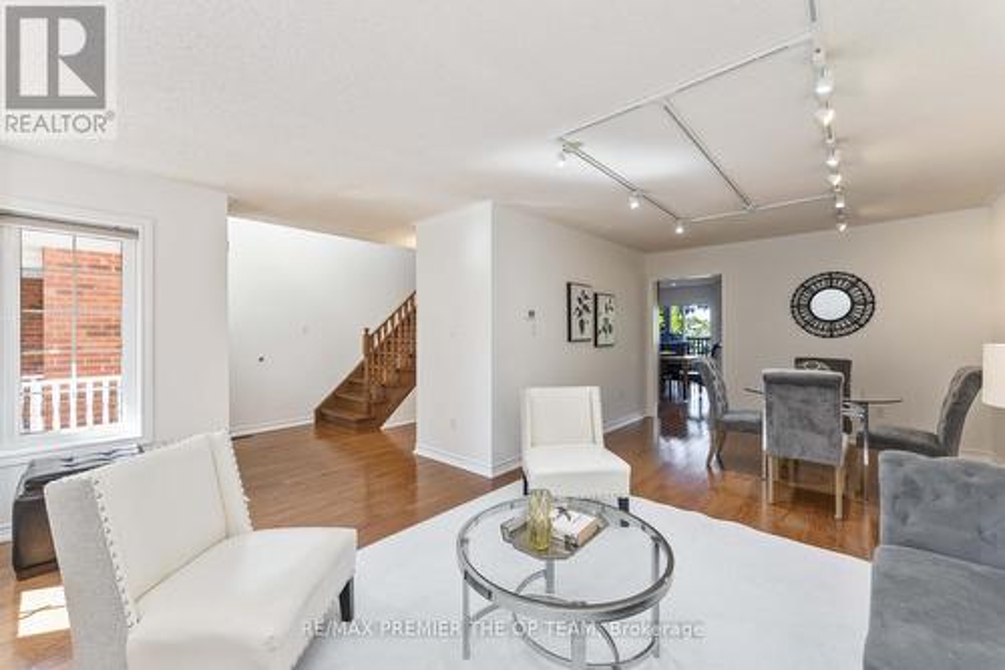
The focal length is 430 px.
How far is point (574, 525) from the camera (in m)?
1.906
